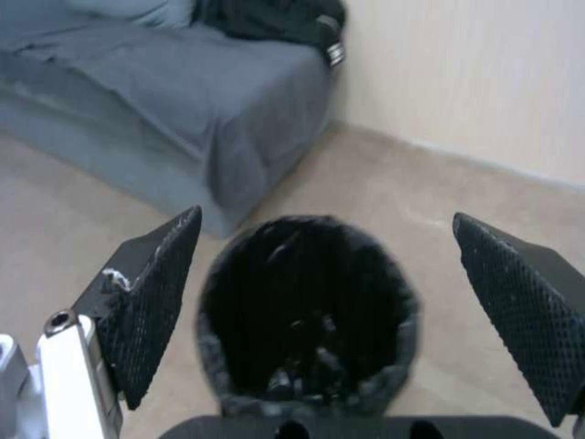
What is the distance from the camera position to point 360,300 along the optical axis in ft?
1.463

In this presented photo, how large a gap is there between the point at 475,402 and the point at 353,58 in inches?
40.35

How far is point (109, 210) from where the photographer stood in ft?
3.002

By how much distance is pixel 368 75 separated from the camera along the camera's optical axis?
1229mm

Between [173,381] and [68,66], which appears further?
[68,66]

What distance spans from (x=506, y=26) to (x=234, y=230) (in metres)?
0.997

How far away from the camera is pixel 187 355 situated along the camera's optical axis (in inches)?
23.53

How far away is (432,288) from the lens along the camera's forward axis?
0.723m

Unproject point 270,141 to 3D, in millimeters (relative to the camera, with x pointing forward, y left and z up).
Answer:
(803, 59, 167)

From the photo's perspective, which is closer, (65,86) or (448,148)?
(65,86)

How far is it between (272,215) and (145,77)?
428 mm

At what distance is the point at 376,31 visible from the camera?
115.1 centimetres

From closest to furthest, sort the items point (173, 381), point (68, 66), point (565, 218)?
point (173, 381) < point (68, 66) < point (565, 218)

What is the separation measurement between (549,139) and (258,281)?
1.128 meters

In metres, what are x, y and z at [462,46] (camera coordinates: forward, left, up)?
(1.040, -0.592, 0.469)

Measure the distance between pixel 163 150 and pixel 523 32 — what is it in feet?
3.715

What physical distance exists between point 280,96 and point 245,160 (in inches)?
7.82

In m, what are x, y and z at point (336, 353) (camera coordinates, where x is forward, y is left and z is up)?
(0.532, -0.077, -0.171)

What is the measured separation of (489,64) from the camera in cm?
102.5

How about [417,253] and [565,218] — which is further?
[565,218]

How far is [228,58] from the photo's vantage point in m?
0.884

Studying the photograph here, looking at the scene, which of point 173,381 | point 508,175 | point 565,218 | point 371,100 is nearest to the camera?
point 173,381

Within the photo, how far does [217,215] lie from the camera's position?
2.597 feet
